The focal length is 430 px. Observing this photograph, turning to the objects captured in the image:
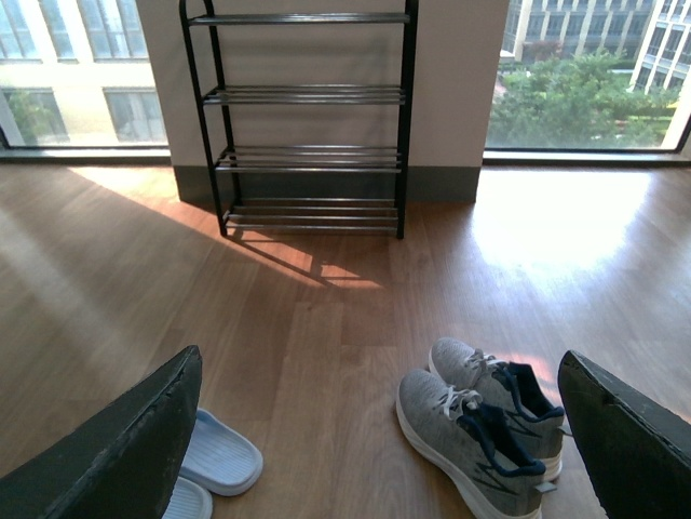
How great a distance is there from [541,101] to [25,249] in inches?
67.42

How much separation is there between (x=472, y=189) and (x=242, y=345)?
83.2 centimetres

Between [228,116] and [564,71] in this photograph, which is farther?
[564,71]

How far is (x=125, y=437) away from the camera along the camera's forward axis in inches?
2.72

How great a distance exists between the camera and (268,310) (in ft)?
2.95

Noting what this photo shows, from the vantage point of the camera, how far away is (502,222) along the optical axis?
1.22 m

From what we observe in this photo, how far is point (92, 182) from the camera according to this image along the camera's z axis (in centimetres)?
148.9

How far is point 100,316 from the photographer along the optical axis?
0.89 metres

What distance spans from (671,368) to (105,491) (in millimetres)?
941

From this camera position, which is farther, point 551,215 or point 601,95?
point 601,95

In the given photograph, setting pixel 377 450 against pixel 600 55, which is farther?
pixel 600 55

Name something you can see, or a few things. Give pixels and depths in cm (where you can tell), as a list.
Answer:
- sneakers (475,427): 54.1 cm
- rack (308,151)

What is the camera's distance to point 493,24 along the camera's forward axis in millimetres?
1033

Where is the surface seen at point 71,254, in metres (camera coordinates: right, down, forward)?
(-0.700, -0.026, 1.090)

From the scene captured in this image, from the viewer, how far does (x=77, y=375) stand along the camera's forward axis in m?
0.76

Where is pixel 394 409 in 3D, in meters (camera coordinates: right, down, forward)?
(0.079, 0.234, 0.696)

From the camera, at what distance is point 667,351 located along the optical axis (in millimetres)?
793

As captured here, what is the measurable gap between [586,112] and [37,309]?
181.5 centimetres
